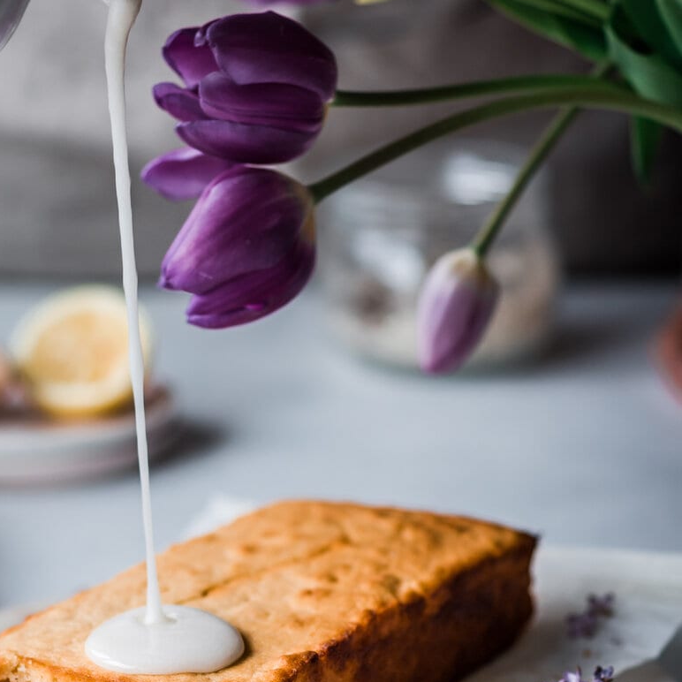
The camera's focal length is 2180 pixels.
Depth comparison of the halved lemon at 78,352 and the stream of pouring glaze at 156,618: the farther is the halved lemon.
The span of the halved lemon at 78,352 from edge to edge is seven centimetres.
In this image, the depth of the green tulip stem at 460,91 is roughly sixty-nine centimetres.
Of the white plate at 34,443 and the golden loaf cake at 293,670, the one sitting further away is the white plate.
